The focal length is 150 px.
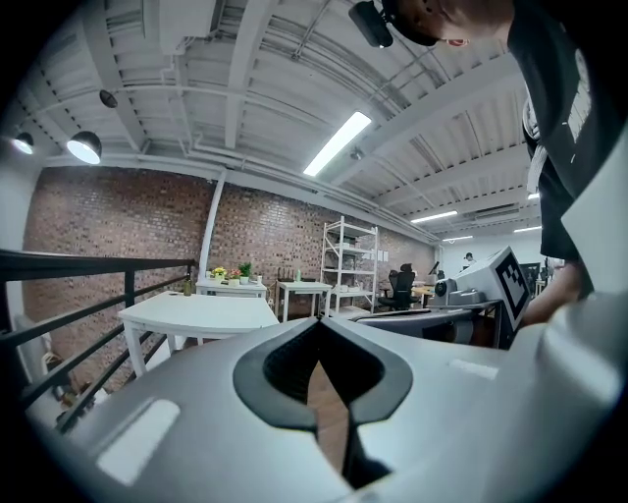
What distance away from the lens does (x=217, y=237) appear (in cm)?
214.7

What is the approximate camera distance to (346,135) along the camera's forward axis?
4.299 ft

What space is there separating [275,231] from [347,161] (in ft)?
5.71

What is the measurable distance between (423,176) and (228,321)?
12.007 ft

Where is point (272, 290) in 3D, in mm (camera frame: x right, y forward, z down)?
(-768, 2511, 752)

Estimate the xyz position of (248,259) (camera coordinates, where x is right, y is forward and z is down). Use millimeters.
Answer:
(-1127, 2363, 201)

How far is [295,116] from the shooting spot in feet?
4.99

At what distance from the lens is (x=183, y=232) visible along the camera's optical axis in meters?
1.89

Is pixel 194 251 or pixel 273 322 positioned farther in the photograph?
pixel 194 251

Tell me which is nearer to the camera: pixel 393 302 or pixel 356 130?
pixel 356 130

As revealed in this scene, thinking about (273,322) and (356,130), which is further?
(356,130)

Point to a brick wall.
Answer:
[129, 235]

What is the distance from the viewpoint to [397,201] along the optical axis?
311.3 centimetres

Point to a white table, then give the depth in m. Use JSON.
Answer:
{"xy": [196, 315], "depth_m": 0.597}

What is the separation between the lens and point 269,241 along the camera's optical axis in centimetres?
255.7

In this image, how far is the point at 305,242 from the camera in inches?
114.02

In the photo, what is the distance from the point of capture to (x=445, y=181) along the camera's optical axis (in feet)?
6.87

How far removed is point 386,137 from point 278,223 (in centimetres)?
218.9

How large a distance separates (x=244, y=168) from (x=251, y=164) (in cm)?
33.6
